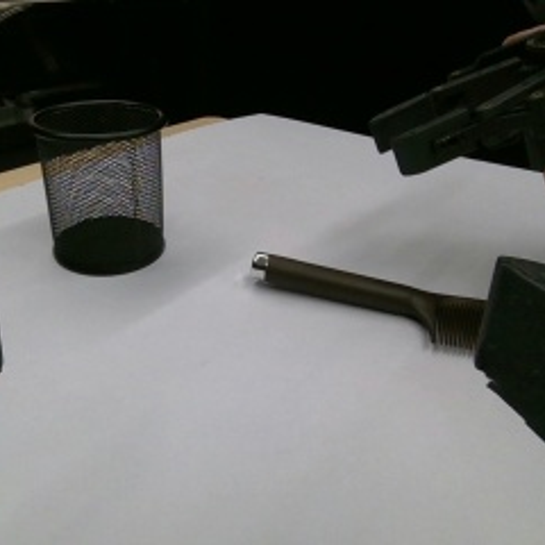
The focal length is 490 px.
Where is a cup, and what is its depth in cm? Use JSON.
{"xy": [103, 180], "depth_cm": 30.6}
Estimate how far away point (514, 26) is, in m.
1.039
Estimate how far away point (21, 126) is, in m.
1.397
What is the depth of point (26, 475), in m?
0.207
